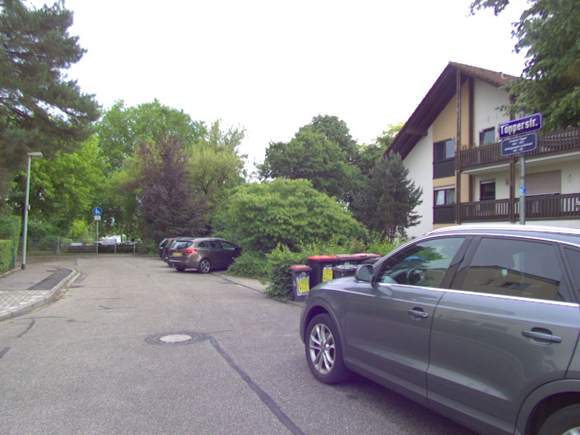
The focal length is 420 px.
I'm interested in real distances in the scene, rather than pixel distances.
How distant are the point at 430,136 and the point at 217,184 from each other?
2049 centimetres

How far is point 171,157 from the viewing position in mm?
31067

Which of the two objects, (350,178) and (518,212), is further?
(350,178)

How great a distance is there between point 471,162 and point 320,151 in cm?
1514

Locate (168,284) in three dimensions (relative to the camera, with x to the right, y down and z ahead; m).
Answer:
(-4.04, 2.14, 13.57)

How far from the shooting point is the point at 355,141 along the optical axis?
48.8 meters

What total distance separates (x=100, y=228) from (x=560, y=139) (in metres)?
49.8

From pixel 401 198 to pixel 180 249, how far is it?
11.4 meters

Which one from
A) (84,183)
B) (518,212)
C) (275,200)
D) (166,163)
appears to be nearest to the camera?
(275,200)

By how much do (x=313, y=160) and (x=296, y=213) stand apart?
738 inches

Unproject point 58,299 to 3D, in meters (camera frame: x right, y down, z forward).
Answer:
(-5.89, 2.03, 10.26)

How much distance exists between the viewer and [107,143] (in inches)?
1877

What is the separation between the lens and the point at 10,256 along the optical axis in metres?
14.3

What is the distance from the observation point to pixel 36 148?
58.0 feet

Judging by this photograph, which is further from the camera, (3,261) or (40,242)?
(40,242)

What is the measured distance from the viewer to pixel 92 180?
2748 cm

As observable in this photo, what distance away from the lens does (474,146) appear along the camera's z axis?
2252cm

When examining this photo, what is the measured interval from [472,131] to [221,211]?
17.1 metres

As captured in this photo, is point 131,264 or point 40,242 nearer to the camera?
point 131,264

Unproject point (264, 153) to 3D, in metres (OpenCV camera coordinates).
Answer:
(-2.22, -5.42, 36.44)

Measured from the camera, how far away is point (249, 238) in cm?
1861

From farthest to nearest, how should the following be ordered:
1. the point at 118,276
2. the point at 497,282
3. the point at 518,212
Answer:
the point at 518,212 > the point at 118,276 > the point at 497,282

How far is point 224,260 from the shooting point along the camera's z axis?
61.0 ft
